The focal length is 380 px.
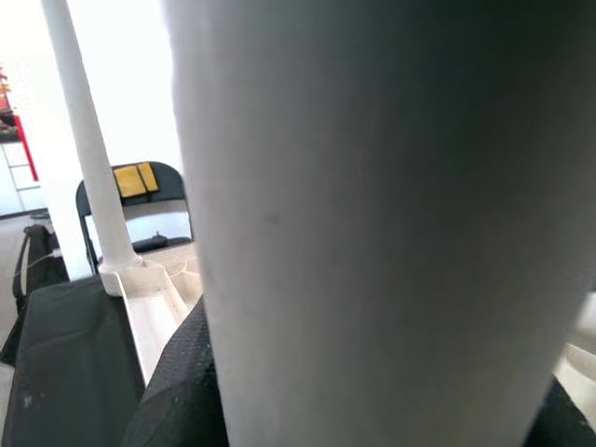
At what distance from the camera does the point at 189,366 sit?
61mm

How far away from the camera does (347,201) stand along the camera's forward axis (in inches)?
1.70

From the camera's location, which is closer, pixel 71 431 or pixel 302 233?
pixel 302 233

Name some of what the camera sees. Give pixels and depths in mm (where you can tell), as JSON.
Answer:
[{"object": "dark folding chair", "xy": [141, 201]}, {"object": "held leg", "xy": [372, 214], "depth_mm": 43}]

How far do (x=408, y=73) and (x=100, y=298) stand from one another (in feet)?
1.719

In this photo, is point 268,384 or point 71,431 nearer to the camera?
point 268,384

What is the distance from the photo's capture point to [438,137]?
39 millimetres

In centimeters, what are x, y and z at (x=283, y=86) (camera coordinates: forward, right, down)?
(4.0, -0.2, -1.4)

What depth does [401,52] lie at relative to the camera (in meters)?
0.037

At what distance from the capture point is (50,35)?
0.424m

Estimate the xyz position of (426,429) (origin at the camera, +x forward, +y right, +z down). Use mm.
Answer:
(55, 19, 31)

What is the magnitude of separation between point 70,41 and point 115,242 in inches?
9.69

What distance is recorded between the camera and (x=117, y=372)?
0.349 metres

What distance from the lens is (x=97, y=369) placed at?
356 mm

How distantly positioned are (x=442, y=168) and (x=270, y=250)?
0.074 feet

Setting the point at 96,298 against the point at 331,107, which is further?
the point at 96,298

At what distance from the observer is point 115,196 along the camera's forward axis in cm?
49.6
